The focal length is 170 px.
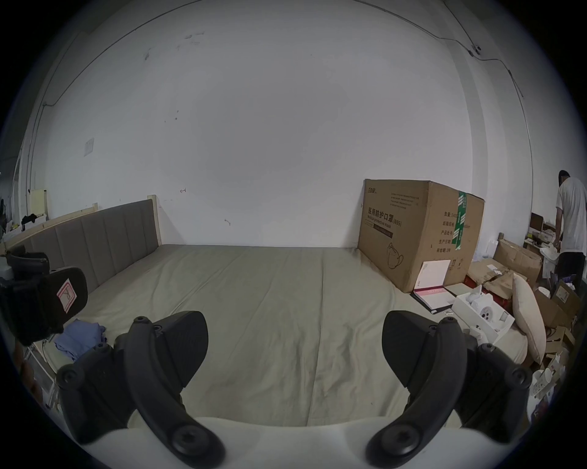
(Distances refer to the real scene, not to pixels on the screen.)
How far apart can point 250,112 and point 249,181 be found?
1.527ft

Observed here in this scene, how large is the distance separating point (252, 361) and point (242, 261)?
24.53 inches

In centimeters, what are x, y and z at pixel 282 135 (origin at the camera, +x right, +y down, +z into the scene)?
(-6.5, -62.3, 97.4)

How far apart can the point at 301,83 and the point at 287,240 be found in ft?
3.58

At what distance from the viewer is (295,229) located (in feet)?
3.79

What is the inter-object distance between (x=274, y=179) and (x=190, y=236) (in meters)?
0.73

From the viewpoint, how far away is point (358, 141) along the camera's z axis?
3.274 ft

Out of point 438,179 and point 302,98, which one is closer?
point 302,98

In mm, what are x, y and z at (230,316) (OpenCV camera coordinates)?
(-205, 268, 506)

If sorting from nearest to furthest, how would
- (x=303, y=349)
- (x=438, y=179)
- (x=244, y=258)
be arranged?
1. (x=303, y=349)
2. (x=244, y=258)
3. (x=438, y=179)

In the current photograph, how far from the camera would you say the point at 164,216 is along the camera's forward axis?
1059 mm

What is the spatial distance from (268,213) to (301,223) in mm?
229

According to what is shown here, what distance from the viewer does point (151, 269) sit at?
0.71 m

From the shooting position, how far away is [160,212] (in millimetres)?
1048

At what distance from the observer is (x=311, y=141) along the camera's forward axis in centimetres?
99.5

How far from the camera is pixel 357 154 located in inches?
40.50

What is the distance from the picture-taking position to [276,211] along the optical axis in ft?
3.65

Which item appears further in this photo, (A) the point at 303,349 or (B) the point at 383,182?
(B) the point at 383,182

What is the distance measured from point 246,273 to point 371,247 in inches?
29.61

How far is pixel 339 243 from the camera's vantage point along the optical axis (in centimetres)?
120.3

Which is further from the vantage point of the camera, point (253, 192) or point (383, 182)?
point (253, 192)

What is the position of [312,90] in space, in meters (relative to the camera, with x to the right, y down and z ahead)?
(0.127, -0.953, 0.881)

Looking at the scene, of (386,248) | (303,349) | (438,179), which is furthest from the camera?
(438,179)
